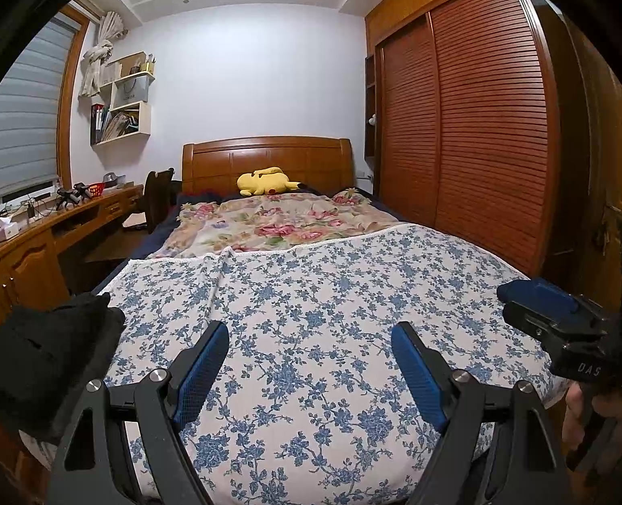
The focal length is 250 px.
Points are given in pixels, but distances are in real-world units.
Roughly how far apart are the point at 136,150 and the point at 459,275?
2.315 m

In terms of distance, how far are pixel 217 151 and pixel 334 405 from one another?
74.29 inches

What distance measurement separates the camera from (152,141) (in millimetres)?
1603

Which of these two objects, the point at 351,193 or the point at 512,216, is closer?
the point at 512,216

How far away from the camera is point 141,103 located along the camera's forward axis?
4.270 ft

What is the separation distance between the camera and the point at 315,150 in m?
1.882

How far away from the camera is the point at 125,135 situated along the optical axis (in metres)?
1.363

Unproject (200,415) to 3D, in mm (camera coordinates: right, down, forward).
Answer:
(-153, 224, 268)

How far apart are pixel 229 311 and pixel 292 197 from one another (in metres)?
1.221

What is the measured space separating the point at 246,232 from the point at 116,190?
50.78 inches

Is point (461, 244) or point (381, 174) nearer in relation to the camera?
point (461, 244)

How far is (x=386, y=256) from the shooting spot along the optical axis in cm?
82.2

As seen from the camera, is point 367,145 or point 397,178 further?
point 367,145

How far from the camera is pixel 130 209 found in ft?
4.947

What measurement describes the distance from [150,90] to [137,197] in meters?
0.931

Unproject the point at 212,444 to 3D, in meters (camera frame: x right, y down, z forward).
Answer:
(-0.120, 0.233, 0.221)

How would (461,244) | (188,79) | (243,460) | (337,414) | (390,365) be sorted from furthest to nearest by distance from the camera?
1. (188,79)
2. (461,244)
3. (390,365)
4. (337,414)
5. (243,460)

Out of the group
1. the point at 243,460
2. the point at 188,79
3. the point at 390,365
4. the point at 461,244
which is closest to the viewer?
the point at 243,460

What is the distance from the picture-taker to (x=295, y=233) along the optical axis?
3.573 feet

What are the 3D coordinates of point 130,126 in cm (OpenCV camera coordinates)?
(-138.5, -99.0, 136.6)

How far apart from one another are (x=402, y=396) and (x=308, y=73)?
221.9 centimetres

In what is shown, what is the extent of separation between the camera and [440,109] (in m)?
0.981

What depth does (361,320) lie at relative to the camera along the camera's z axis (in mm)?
518
